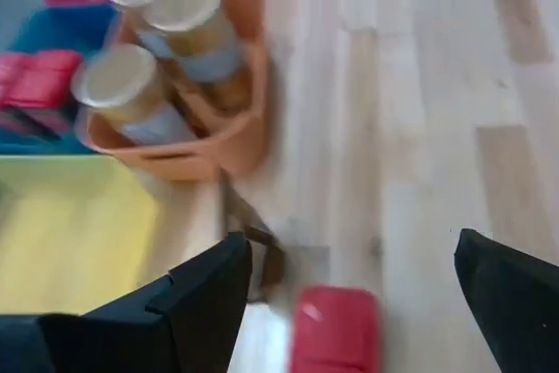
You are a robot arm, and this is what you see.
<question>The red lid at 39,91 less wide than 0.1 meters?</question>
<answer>yes</answer>
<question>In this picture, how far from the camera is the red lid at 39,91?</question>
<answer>0.297 meters</answer>
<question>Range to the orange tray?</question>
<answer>0.279 meters</answer>
